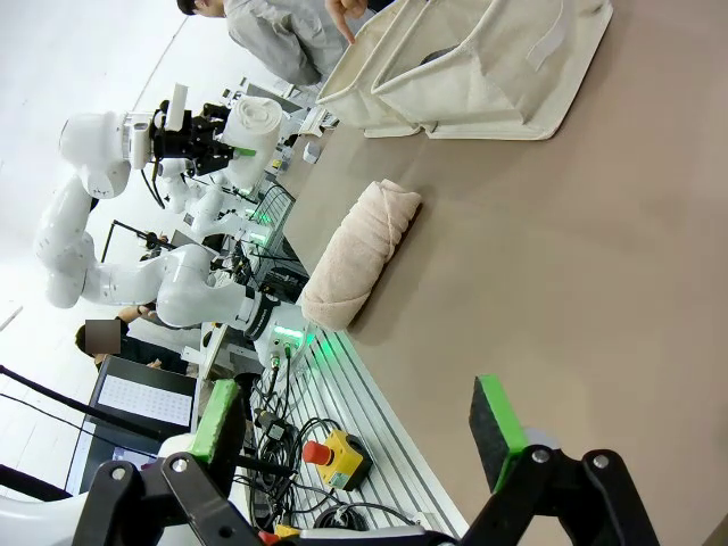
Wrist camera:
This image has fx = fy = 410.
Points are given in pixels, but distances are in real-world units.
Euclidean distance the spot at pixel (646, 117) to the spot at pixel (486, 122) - 19.9 centimeters.
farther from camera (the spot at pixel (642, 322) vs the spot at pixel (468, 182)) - The spot at pixel (468, 182).
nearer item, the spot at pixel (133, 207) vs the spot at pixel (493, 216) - The spot at pixel (493, 216).
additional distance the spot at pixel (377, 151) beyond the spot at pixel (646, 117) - 51.3 centimeters.
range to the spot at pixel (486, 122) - 44.3 centimeters.
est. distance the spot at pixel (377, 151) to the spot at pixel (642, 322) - 64.6 centimeters.
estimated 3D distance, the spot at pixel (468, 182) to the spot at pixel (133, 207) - 524.6 centimeters.
